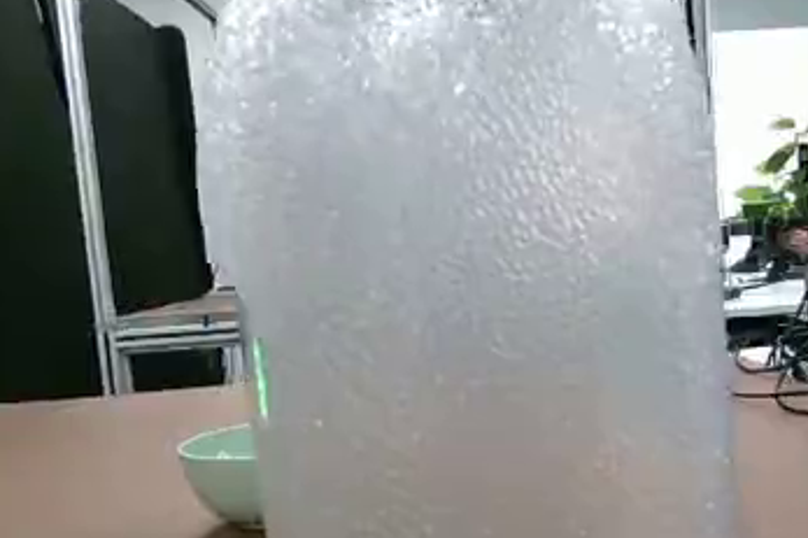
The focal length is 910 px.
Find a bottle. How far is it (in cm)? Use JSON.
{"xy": [499, 385], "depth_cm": 12.9}
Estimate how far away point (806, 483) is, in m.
0.633
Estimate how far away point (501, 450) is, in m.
0.130
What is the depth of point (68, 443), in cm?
96.3
